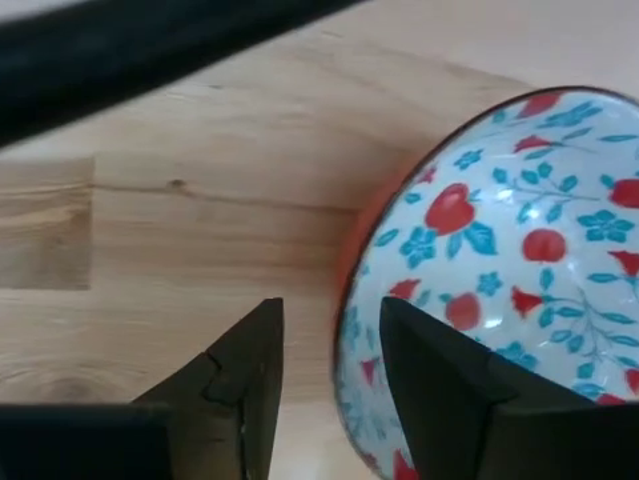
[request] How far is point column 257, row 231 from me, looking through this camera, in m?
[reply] 0.14 metres
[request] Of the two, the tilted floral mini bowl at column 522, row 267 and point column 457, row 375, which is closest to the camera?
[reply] point column 457, row 375
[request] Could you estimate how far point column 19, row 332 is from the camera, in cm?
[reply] 12 centimetres
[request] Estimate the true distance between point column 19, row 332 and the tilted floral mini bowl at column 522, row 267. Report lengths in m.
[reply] 0.17 metres
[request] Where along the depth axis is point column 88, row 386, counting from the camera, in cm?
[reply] 13 centimetres
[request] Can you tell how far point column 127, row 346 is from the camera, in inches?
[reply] 5 inches
